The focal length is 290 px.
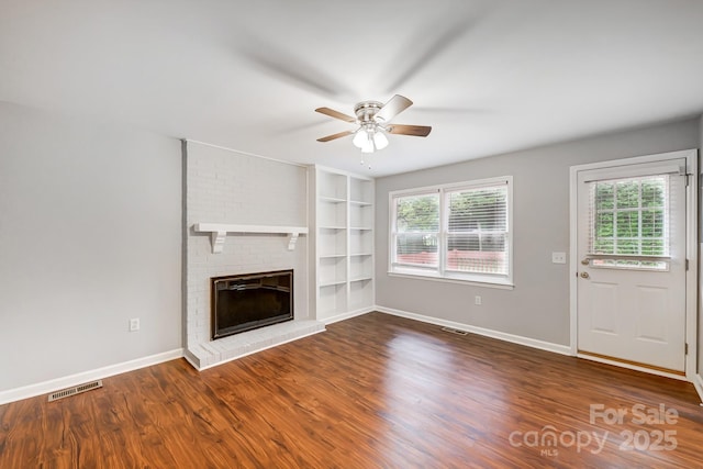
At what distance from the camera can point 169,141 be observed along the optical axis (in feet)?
10.6

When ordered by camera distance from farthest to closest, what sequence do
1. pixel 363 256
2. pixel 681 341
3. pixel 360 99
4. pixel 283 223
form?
pixel 363 256, pixel 283 223, pixel 681 341, pixel 360 99

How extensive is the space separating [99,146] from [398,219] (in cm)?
403

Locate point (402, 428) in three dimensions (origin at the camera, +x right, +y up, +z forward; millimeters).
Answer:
(363, -1382, 2084)

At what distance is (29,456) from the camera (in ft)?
6.00

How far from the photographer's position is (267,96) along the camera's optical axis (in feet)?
7.43

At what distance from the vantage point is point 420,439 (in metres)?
1.97

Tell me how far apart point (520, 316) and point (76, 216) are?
4.94 metres

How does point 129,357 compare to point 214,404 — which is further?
point 129,357

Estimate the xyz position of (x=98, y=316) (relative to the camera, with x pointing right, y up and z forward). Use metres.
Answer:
(-2.43, -0.79, 2.81)

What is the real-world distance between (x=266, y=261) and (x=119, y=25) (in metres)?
2.97

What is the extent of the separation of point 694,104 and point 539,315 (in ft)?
7.93

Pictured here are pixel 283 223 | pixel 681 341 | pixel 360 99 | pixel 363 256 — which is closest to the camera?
pixel 360 99

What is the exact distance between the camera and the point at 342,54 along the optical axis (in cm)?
175

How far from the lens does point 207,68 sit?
6.24ft

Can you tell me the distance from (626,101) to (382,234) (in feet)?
11.6

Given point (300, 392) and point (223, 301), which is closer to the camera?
point (300, 392)

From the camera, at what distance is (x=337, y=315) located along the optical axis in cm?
473

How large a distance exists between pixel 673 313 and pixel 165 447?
441 cm

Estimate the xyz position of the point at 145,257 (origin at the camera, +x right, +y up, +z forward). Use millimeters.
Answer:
(-2162, -242, 3078)

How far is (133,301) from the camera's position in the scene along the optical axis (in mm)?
3010

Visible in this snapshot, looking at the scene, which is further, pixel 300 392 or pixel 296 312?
pixel 296 312

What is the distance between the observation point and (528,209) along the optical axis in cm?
367
